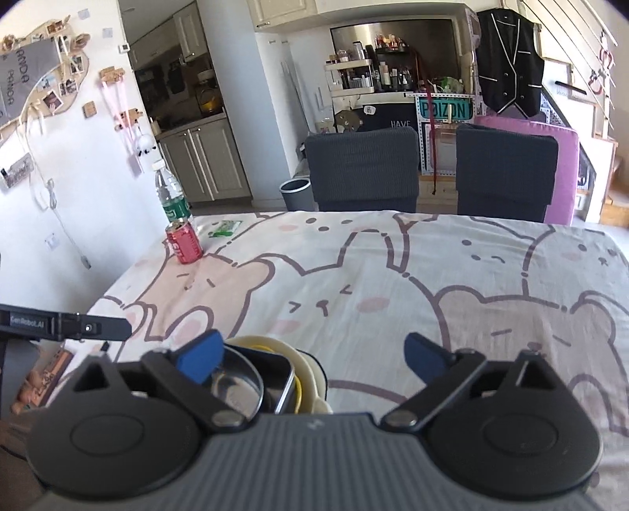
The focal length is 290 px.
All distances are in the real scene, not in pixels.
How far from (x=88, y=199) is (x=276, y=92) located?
1.66 metres

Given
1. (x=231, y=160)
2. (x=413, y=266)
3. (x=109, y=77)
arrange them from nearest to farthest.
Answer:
(x=413, y=266)
(x=109, y=77)
(x=231, y=160)

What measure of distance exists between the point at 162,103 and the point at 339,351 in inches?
138.55

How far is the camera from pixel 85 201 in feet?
2.88

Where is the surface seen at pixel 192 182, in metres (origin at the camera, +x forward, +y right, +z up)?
(2.735, -1.251, 0.864)

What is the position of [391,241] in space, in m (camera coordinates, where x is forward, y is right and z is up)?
(0.557, 0.151, 0.051)

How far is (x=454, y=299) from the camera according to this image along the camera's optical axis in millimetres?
413

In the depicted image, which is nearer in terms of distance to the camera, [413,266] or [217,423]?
[217,423]

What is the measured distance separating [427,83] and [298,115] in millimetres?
1158

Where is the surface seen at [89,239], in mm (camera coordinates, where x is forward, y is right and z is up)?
(915, -899, 112)

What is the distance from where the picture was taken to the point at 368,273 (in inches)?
19.67

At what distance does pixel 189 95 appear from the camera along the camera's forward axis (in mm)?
2522

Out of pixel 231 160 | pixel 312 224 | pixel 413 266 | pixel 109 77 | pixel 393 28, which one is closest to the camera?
pixel 413 266

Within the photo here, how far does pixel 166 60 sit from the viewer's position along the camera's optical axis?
89.09 inches

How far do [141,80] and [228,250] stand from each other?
3.03m

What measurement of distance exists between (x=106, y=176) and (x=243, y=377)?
1140mm

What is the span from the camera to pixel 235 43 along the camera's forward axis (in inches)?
65.25

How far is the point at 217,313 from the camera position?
493 millimetres

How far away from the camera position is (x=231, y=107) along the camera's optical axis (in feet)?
6.74

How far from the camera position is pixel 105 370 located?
64 millimetres

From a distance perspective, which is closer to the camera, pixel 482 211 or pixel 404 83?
pixel 482 211

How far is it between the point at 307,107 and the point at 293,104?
0.20m

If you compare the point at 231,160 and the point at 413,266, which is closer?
the point at 413,266
